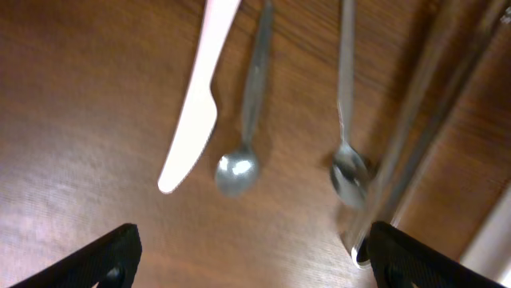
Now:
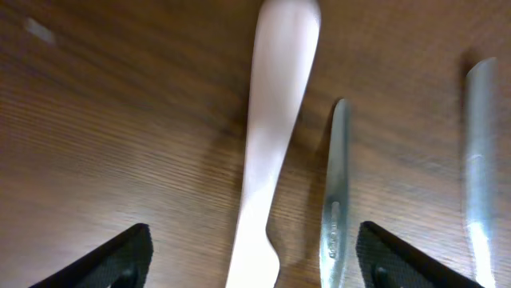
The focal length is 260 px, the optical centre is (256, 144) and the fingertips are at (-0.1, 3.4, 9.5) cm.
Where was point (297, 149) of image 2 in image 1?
[237, 30]
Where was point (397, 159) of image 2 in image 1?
[299, 47]
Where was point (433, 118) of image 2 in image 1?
[321, 23]
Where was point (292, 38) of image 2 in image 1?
out of view
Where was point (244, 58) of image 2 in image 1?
out of view
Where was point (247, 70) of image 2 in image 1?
out of view
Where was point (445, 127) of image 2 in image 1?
[329, 30]
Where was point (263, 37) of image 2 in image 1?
out of view
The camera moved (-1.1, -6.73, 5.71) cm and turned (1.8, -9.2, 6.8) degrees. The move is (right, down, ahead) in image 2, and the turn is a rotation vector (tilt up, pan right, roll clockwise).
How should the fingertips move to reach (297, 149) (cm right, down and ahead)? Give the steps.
In image 1: (237, 30)
Lens distortion: small
Corrected for the turn = (237, 30) rotated by (-1.8, 9.2, -6.8) degrees = (266, 40)
Parallax in y = 40 - 149 = -109 px
Pixels from centre = 40 - 144 = -104 px
Depth = (focal length · move down - pixels from centre · move ahead) / parallax = (260 · (-6.73) - (-104) · 5.71) / (-109) = (-1749.8 - (-593.84)) / (-109) = -1155.96 / (-109) = 10.6 cm
Right of the camera = (x - centre x) · depth / focal length = (297 - 256) · 10.6 / 260 = 1.7 cm
Down from the camera = (y - centre y) · depth / focal length = (149 - 144) · 10.6 / 260 = 0.2 cm
From the fingertips = (right, down, depth) - fingertips = (1.7, 0.2, 10.6) - (-0.1, 3.4, 9.5) = (1.8, -3.2, 1.1) cm
Would the fingertips close on that exact spot? no
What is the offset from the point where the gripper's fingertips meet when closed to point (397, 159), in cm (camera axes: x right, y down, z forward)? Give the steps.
In image 1: (299, 47)
Lens distortion: small
Corrected for the turn = (299, 47) rotated by (-1.8, 9.2, -6.8) degrees = (331, 46)
Parallax in y = 46 - 159 = -113 px
Pixels from centre = 46 - 144 = -98 px
Depth = (focal length · move down - pixels from centre · move ahead) / parallax = (260 · (-6.73) - (-98) · 5.71) / (-113) = (-1749.8 - (-559.58)) / (-113) = -1190.22 / (-113) = 10.5 cm
Right of the camera = (x - centre x) · depth / focal length = (397 - 256) · 10.5 / 260 = 5.7 cm
Down from the camera = (y - centre y) · depth / focal length = (159 - 144) · 10.5 / 260 = 0.6 cm
From the fingertips = (right, down, depth) - fingertips = (5.7, 0.6, 10.5) - (-0.1, 3.4, 9.5) = (5.8, -2.8, 1.0) cm
Would the fingertips close on that exact spot? no
